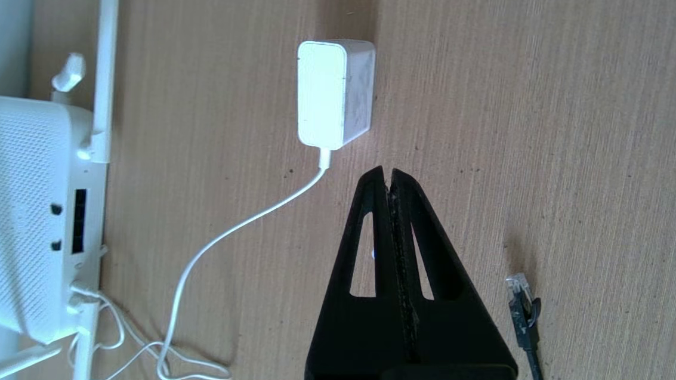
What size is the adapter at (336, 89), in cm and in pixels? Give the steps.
Actual size ≈ 5.6 cm
Edges: (336, 40), (336, 149)
Size in pixels = 149 - 40 = 109 px
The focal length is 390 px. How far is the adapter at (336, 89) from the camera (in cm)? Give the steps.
Distance = focal length × actual size / size in pixels = 390 × 5.6 / 109 = 20.0 cm
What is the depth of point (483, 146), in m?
0.225
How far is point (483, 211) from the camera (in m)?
0.228
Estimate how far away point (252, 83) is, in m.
0.278
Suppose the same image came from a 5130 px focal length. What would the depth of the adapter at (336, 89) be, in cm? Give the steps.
Distance = focal length × actual size / size in pixels = 5130 × 5.6 / 109 = 263.6 cm
